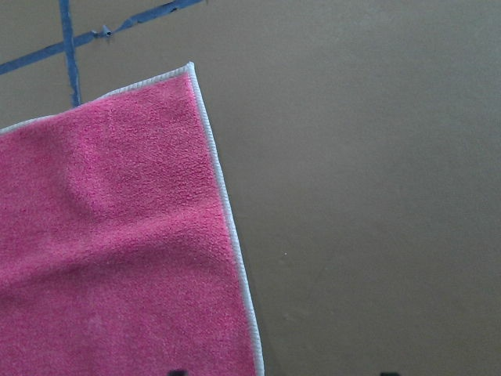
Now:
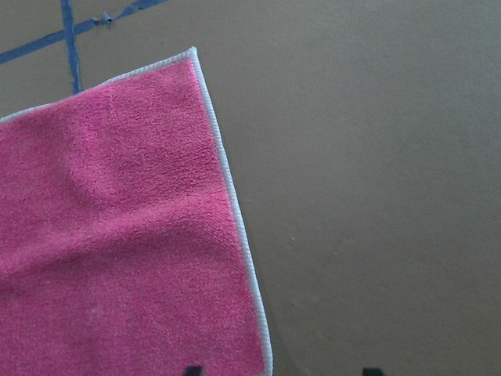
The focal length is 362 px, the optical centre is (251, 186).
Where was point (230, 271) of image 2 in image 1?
[224, 285]
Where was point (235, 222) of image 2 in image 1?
[229, 236]
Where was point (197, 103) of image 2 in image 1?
[194, 118]
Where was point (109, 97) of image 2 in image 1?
[108, 111]
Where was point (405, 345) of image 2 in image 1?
[392, 360]
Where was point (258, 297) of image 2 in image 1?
[251, 310]
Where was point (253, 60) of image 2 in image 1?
[249, 77]
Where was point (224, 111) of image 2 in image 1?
[220, 127]
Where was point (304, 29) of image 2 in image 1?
[299, 47]
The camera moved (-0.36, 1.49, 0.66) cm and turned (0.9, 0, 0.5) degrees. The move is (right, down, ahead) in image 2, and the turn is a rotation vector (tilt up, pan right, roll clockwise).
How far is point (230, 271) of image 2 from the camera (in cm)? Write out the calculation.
Same point in image 1: (224, 285)
Lens distortion: small
Corrected for the turn = (224, 285) rotated by (-0.9, 0, -0.5) degrees = (225, 291)
Shift in y = 291 − 271 = 20 px
Pixels from centre = 291 − 186 = 105 px
Depth = (focal length × move down − pixels from centre × move ahead) ÷ shift = (362 × 1.49 − 105 × 0.66) ÷ 20 = (539.38 − 69.3) ÷ 20 = 470.08 ÷ 20 = 23.5 cm
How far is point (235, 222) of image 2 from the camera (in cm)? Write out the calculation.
Same point in image 1: (229, 236)
Lens distortion: small
Corrected for the turn = (229, 236) rotated by (-0.9, 0, -0.5) degrees = (229, 242)
Shift in y = 242 − 222 = 20 px
Pixels from centre = 242 − 186 = 56 px
Depth = (focal length × move down − pixels from centre × move ahead) ÷ shift = (362 × 1.49 − 56 × 0.66) ÷ 20 = (539.38 − 36.96) ÷ 20 = 502.42 ÷ 20 = 25.1 cm
